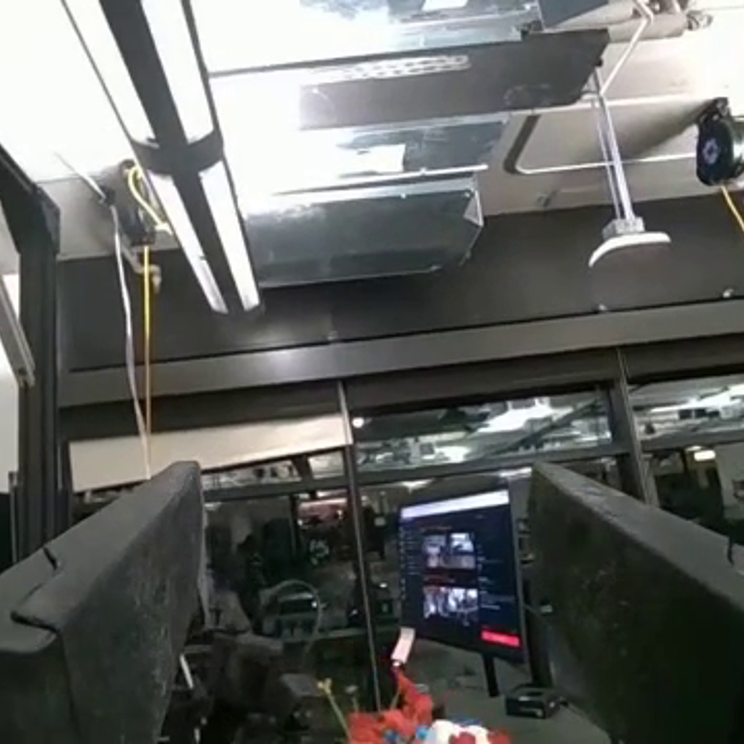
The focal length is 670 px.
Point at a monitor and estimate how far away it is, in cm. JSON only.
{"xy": [457, 530], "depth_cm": 142.0}
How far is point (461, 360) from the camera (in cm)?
361.7
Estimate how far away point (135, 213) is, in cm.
334.3
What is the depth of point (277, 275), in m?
3.52
